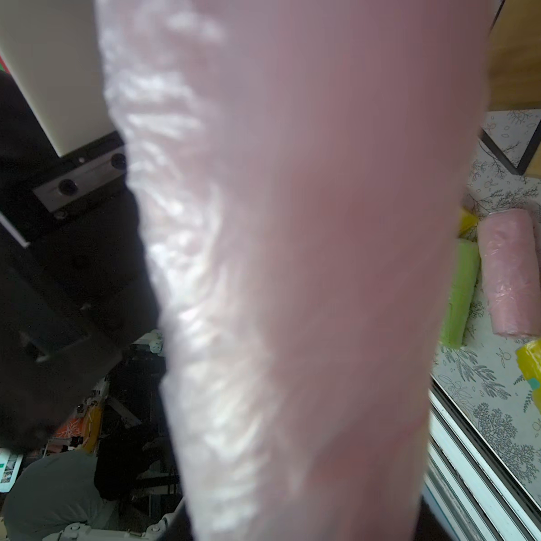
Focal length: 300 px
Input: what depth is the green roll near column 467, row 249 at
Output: Looking through the camera, the green roll near column 467, row 249 is about 16.0 inches away.
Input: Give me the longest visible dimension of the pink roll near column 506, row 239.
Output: Measured along its longest side, the pink roll near column 506, row 239 is about 5.7 inches.
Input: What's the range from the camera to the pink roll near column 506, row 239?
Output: Along the camera's viewing axis, the pink roll near column 506, row 239 is 14.5 inches out.
